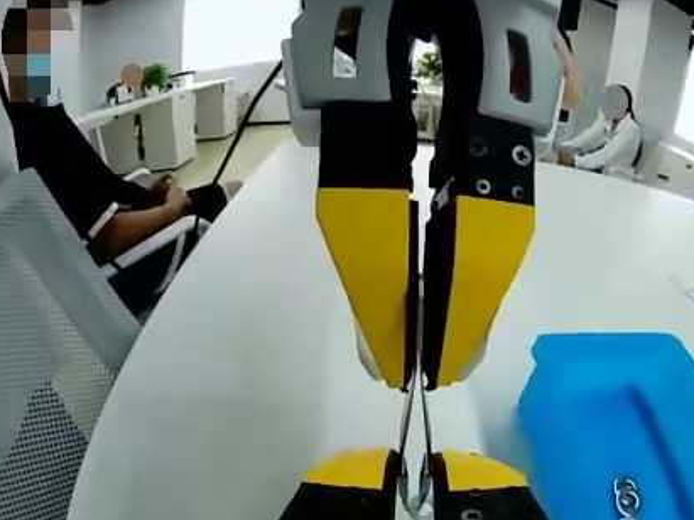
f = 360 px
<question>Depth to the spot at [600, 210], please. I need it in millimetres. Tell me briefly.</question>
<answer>481 millimetres, roughly.</answer>
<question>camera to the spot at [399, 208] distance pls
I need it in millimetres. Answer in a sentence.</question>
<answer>That's 75 millimetres.</answer>
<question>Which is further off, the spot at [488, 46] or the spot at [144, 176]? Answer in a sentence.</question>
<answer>I think the spot at [144, 176].</answer>
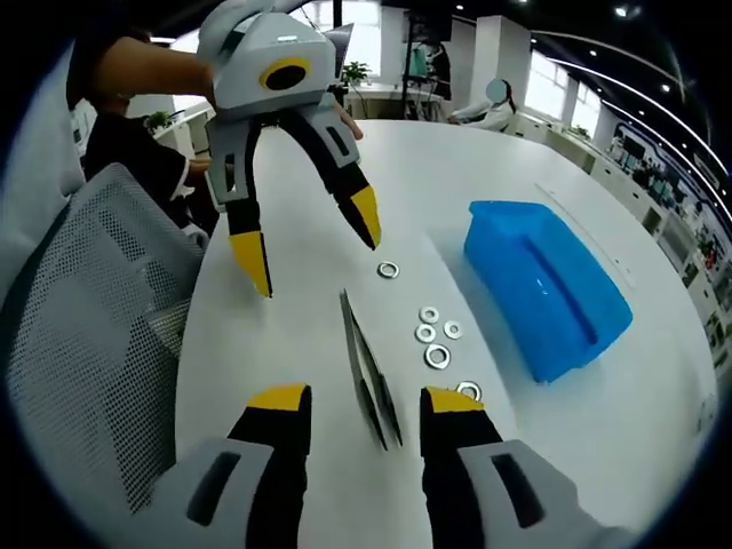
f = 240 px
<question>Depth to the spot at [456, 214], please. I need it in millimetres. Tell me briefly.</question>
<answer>278 millimetres, roughly.</answer>
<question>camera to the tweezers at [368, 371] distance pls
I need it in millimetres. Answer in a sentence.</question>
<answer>That's 151 millimetres.</answer>
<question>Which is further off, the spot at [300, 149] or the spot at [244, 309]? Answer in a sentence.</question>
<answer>I think the spot at [300, 149].</answer>
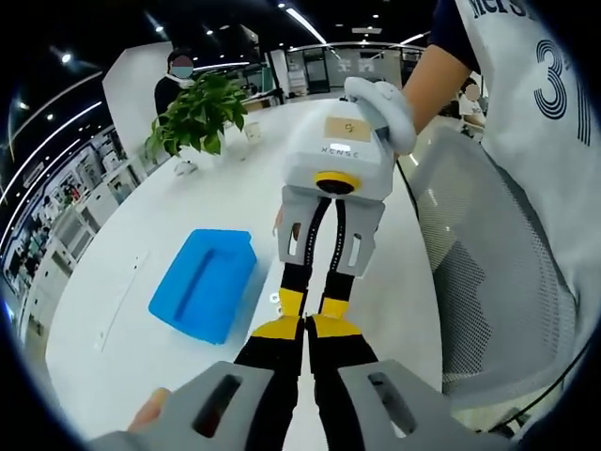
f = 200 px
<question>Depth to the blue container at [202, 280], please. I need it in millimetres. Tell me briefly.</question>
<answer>289 millimetres, roughly.</answer>
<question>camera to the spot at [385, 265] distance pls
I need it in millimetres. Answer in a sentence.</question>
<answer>That's 262 millimetres.</answer>
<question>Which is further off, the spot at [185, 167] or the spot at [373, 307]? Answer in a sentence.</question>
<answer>I think the spot at [185, 167].</answer>
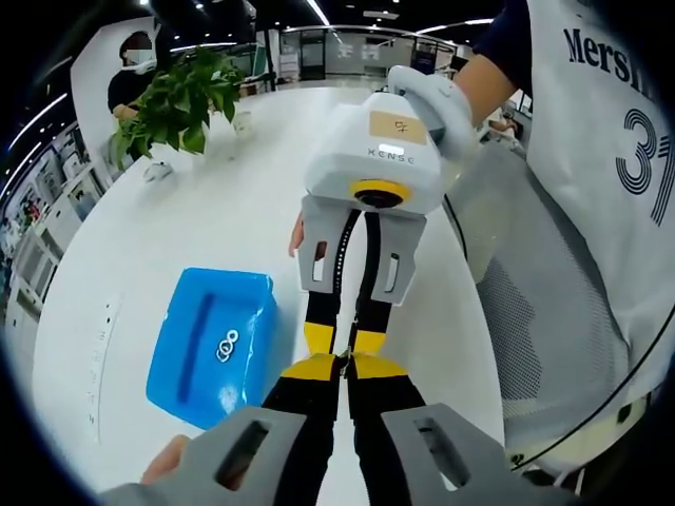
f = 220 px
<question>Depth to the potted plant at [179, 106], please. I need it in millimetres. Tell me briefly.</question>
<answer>279 millimetres, roughly.</answer>
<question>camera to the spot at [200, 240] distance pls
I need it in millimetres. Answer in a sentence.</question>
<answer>That's 320 millimetres.</answer>
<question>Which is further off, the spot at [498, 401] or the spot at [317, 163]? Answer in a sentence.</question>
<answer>I think the spot at [498, 401].</answer>
